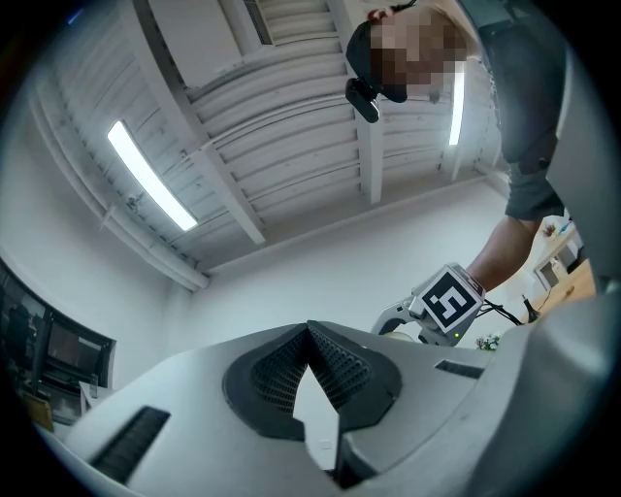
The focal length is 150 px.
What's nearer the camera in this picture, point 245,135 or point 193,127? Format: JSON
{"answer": "point 193,127"}

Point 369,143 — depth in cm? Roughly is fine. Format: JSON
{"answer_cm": 117}

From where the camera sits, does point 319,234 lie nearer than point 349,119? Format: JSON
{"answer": false}

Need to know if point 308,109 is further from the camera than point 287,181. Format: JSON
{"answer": false}

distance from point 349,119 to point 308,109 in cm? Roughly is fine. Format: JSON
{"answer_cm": 44}

